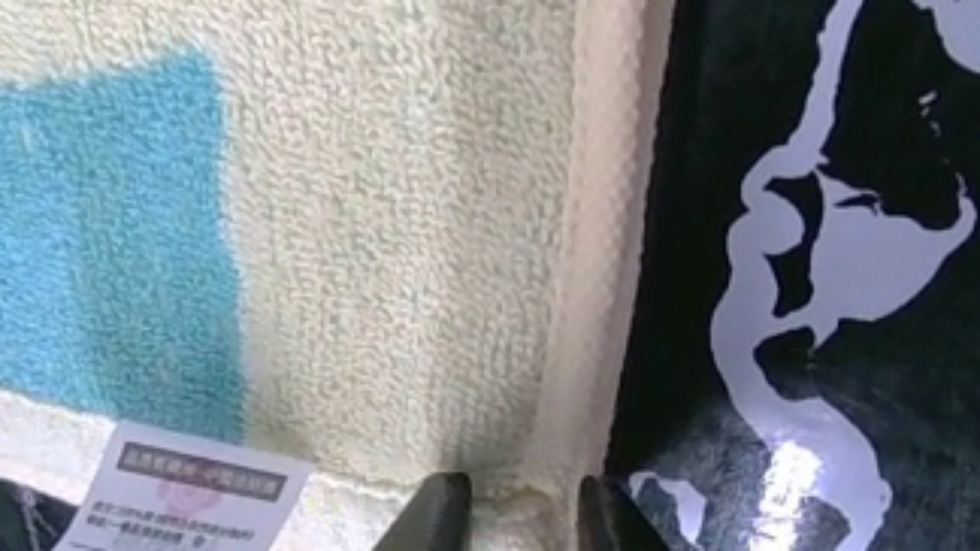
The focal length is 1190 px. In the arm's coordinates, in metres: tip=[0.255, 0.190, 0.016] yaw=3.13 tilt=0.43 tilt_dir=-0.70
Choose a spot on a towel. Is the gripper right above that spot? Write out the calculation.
Towel: at (95, 19)
Spot straight below the gripper: (532, 484)
Error right in the picture ≈ -0.050 m
Error up in the picture ≈ 0.056 m
Picture right, in the arm's axes = (cos(yaw), sin(yaw)) = (cos(3.13), sin(3.13)) = (-1.000, 0.012)
Picture up, in the arm's axes = (-sin(yaw), cos(yaw)) = (-0.012, -1.000)
Move = error right · picture right + error up · picture up = -0.050 · (-1.000, 0.012) + 0.056 · (-0.012, -1.000) = (0.049, -0.057) m
Goal = tip + move = (0.255, 0.190) + (0.049, -0.057) = (0.304, 0.133) m
Distance to move = √(0.049² + (-0.057)²) = 0.075 m
Lined up (within 0.02 m)? 0.075 ≥ 0.02, so no
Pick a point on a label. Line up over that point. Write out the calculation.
Label: at (182, 513)
Spot straight below the gripper: (532, 484)
Error right in the picture ≈ -0.052 m
Error up in the picture ≈ -0.016 m
Picture right, in the arm's axes = (cos(yaw), sin(yaw)) = (cos(3.13), sin(3.13)) = (-1.000, 0.012)
Picture up, in the arm's axes = (-sin(yaw), cos(yaw)) = (-0.012, -1.000)
Move = error right · picture right + error up · picture up = -0.052 · (-1.000, 0.012) + (-0.016) · (-0.012, -1.000) = (0.052, 0.015) m
Goal = tip + move = (0.255, 0.190) + (0.052, 0.015) = (0.307, 0.205) m
Distance to move = √(0.052² + 0.015²) = 0.054 m
Lined up already (within 0.02 m)? 0.054 ≥ 0.02, so no
